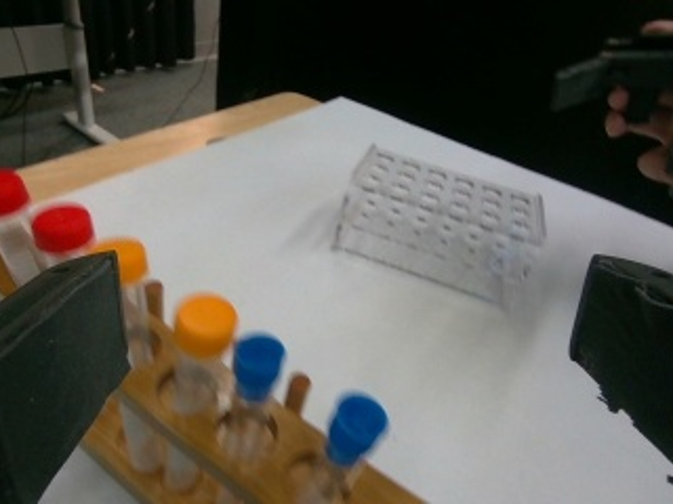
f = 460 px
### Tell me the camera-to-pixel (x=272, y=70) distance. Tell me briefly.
Approximately 1.601 metres.

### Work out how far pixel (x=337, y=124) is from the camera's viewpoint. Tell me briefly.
Maybe 0.642 metres.

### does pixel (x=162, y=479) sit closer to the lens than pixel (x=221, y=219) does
yes

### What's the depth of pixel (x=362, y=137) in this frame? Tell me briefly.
It's about 0.628 metres away.

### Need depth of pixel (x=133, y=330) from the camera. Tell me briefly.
Roughly 0.177 metres.

